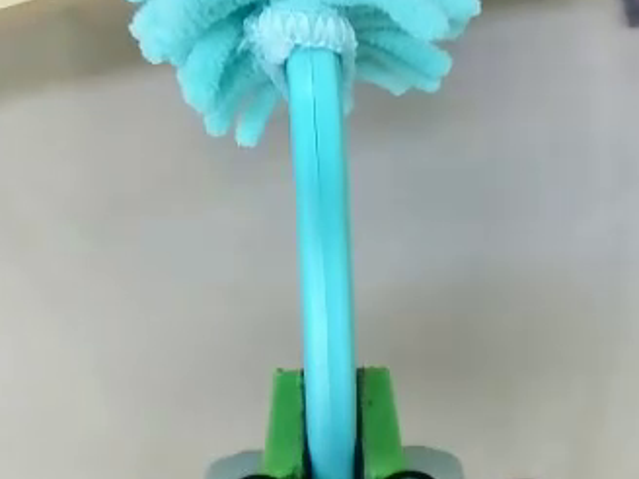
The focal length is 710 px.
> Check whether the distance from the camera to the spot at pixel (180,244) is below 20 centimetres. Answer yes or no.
no
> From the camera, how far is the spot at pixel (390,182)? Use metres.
0.352 metres
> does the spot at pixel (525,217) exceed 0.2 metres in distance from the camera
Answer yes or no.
yes
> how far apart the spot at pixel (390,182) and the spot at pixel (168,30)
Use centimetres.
23.0 centimetres
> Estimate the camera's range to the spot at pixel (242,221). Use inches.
14.5 inches
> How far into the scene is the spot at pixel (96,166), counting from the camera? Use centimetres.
38.2 centimetres
